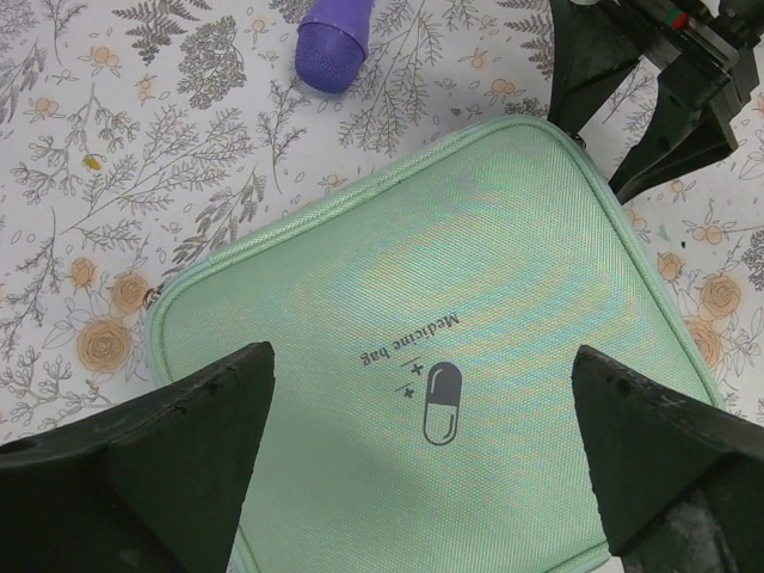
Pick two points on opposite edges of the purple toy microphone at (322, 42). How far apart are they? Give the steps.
Physical size ≈ 4.6 cm
Opposite edges: (297, 40), (367, 48)
Apparent size = √((367 − 297)² + (48 − 40)²) = 70 px
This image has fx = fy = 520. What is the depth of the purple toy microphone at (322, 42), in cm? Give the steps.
Depth = focal length × physical size / apparent size = 520 × 4.6 / 70 = 34.2 cm
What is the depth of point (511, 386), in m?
0.255
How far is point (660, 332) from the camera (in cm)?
25.8
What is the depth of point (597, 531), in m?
0.251
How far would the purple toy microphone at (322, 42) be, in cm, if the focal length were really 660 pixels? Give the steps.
Depth = focal length × physical size / apparent size = 660 × 4.6 / 70 = 43.4 cm
